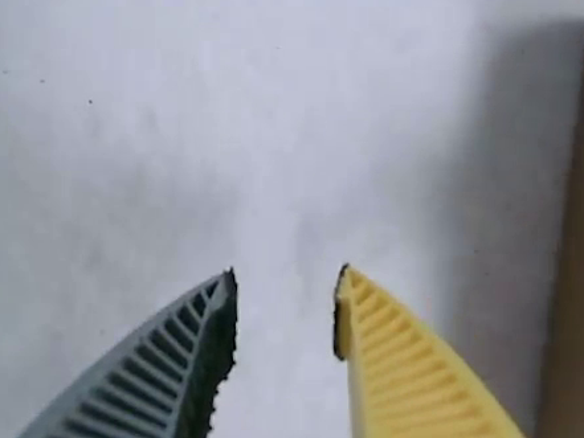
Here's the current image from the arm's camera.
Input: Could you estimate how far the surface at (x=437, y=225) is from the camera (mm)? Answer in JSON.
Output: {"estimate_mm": 183}
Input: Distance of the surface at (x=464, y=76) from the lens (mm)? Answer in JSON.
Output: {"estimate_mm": 192}
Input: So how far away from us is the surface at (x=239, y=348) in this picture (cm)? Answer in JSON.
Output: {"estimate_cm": 17.4}
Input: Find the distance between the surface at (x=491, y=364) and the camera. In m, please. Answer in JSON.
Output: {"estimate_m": 0.177}
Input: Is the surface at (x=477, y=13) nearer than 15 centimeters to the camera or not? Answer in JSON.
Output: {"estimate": false}
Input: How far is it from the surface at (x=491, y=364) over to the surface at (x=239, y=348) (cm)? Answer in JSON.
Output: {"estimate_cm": 7.4}
